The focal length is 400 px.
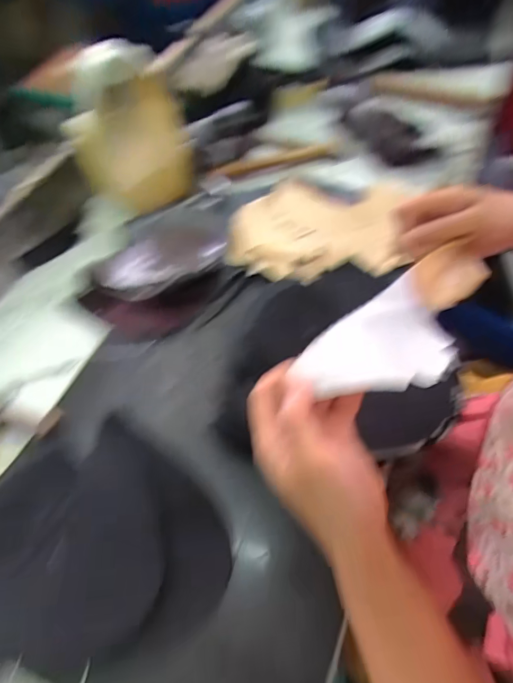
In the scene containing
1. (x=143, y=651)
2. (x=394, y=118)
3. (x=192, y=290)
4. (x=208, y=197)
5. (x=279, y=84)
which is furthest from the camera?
(x=279, y=84)

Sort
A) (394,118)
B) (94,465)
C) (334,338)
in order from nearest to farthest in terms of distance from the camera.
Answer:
(334,338) < (94,465) < (394,118)

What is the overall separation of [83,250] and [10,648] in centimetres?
43.7

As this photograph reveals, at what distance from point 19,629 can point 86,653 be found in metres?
0.059

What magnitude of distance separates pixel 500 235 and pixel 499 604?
28.0 centimetres

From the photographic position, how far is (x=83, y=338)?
1.614 feet

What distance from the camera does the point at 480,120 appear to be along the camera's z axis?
0.697 meters

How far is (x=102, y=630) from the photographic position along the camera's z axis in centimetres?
32.7

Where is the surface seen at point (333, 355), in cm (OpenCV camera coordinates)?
(4.8, 0.8, 25.1)

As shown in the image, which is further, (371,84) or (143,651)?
(371,84)

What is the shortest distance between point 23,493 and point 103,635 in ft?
0.463

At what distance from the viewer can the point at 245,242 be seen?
0.528 metres

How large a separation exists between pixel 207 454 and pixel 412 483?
205 mm

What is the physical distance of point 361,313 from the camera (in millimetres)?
272

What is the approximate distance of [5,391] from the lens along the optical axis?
1.502 feet

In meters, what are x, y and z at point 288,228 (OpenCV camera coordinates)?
(0.043, -0.153, 0.546)

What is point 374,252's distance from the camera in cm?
50.7

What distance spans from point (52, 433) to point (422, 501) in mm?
367

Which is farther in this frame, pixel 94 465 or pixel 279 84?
pixel 279 84

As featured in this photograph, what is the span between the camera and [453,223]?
345 millimetres

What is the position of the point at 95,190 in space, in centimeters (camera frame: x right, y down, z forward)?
(-24.8, -23.2, 62.3)

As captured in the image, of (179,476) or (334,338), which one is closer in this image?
(334,338)

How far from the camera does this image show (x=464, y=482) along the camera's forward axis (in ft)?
1.206
